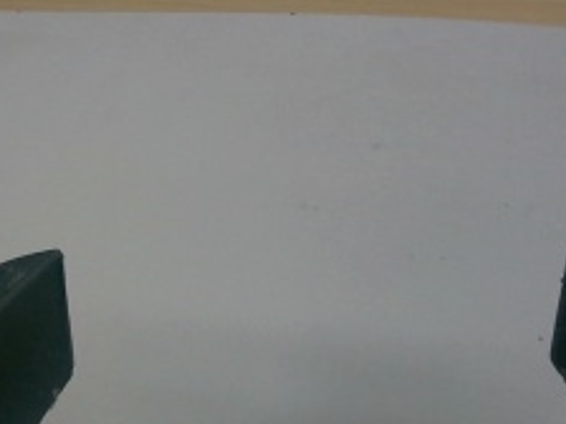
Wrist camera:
| range to the point at <99, 326> | 208 mm |
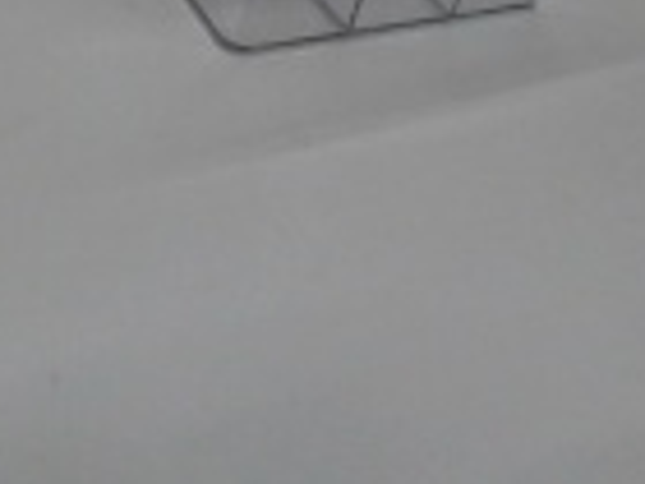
| range to the point at <568, 334> | 261 mm |
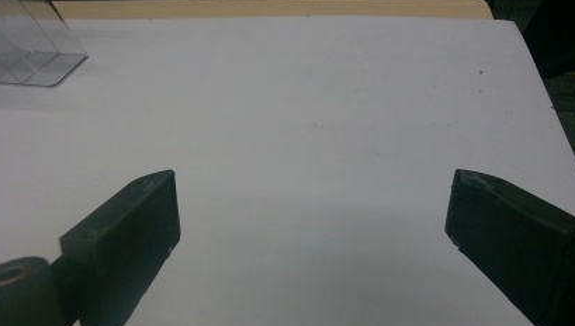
| range to the point at <265, 170> | 212 mm |
